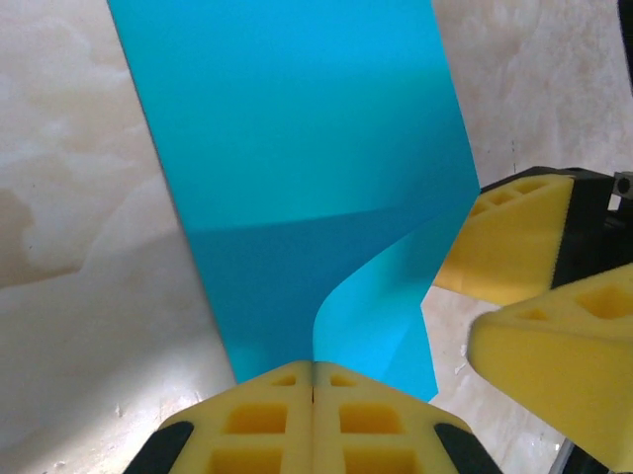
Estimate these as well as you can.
Of the spot at (16, 364) and the spot at (405, 161), nearest the camera position is the spot at (16, 364).
The distance between the camera and the paper near (297, 148) comes out to 12.6 cm.
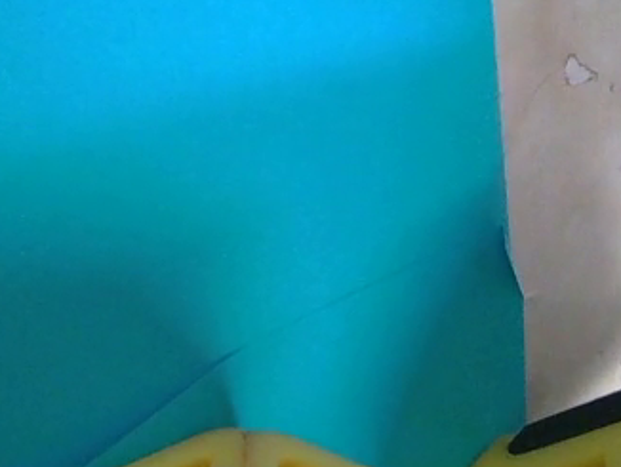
Of the spot at (435, 157) and the paper near (119, 77), nearest the camera position is the paper near (119, 77).
The distance between the camera and the spot at (585, 25) comes out to 14.3 cm.
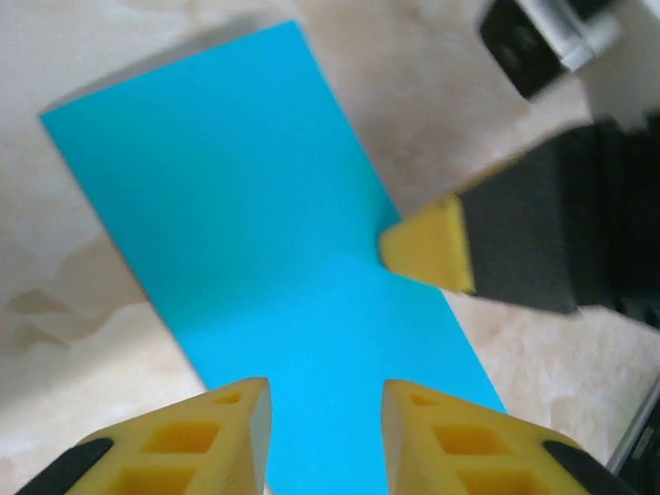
Of the pale table near (71, 340) and the spot at (581, 380), nearest the camera position is the pale table near (71, 340).
The distance between the camera and the spot at (658, 235) comes out to 11.8 cm.
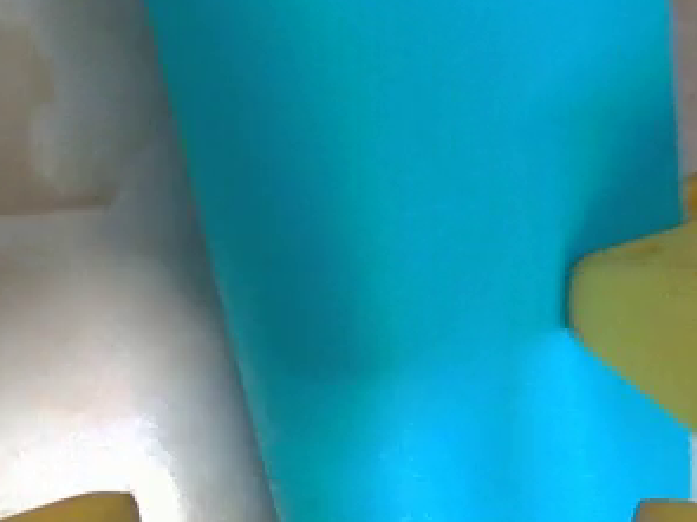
Of the spot at (497, 341) and the paper near (395, 102), nearest the camera position is the paper near (395, 102).
The distance between the camera and the spot at (147, 76) comes out to 12.2 cm.
